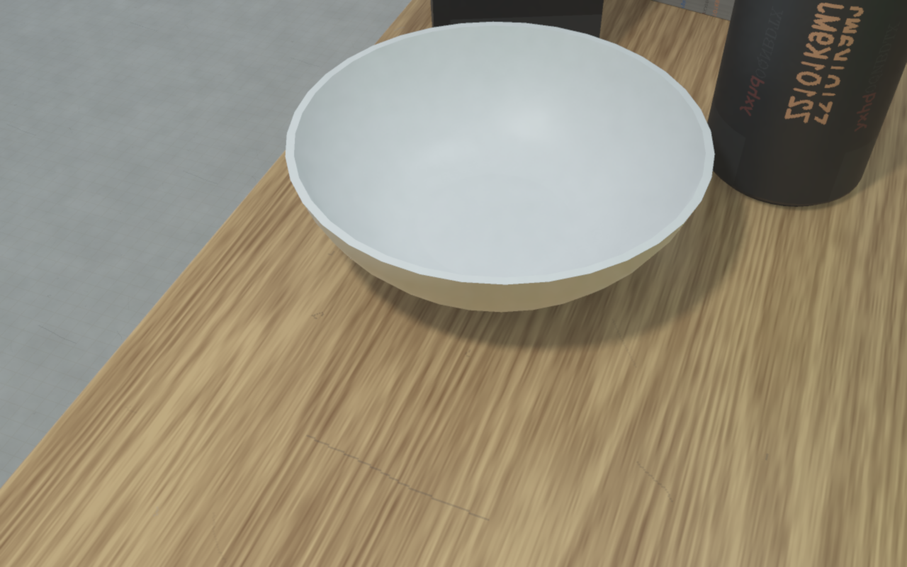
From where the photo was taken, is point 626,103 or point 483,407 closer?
point 483,407

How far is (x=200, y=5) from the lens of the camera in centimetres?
171.6

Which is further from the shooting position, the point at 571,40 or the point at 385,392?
the point at 571,40

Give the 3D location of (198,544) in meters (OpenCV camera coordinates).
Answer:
(-0.076, 0.077, 0.277)

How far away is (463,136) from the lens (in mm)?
396

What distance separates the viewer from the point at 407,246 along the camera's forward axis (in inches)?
14.11

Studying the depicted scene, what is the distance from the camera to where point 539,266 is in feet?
1.152

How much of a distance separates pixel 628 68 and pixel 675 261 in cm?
8.0

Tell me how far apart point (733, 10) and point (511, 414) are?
17.6cm

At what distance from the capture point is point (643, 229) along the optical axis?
1.126 feet

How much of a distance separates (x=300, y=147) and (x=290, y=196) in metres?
0.052

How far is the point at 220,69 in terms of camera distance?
61.69 inches

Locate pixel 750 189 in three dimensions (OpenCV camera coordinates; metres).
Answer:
(0.120, -0.038, 0.376)

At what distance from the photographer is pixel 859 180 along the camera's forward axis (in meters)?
0.381

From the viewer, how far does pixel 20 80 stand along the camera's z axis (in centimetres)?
155.1

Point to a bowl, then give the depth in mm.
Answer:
(499, 162), 393 mm

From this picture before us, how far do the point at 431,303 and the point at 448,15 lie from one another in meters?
0.156

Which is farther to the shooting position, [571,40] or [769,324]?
[571,40]
